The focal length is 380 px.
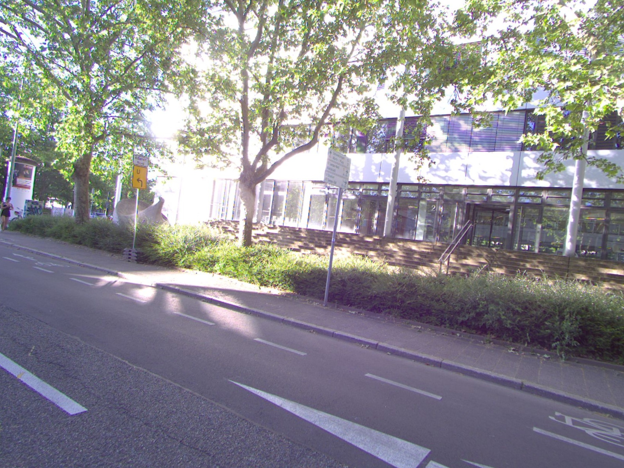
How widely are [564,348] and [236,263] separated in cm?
828

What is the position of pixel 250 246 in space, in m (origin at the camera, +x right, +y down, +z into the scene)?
(-1.87, 0.38, 12.00)

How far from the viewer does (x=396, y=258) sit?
16.0 meters

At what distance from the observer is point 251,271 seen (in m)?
10.8

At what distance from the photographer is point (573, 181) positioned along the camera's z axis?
1747cm

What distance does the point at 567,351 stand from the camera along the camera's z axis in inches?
260

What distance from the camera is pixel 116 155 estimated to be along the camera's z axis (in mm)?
21673

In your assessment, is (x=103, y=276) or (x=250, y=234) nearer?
(x=103, y=276)

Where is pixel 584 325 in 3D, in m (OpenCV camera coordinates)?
(4.77, 1.54, 6.50)

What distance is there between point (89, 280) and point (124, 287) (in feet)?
3.19

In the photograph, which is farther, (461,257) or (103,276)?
(461,257)

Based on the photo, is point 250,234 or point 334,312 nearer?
point 334,312

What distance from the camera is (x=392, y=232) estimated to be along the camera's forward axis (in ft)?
73.6

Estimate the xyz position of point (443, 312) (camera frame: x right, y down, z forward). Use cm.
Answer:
(279, 161, 799)

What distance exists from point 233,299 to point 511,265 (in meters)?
10.7

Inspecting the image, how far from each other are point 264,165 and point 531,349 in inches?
379

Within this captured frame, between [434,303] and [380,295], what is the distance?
3.97 ft

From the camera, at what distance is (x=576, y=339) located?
676cm

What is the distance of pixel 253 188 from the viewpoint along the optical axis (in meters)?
11.9

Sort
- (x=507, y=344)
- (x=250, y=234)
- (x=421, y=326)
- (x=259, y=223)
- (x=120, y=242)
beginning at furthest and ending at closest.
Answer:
(x=259, y=223)
(x=120, y=242)
(x=250, y=234)
(x=421, y=326)
(x=507, y=344)

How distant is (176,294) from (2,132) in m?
41.0

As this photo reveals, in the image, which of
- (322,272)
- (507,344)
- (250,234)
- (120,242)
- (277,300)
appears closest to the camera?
(507,344)

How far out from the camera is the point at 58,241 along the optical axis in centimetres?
1706
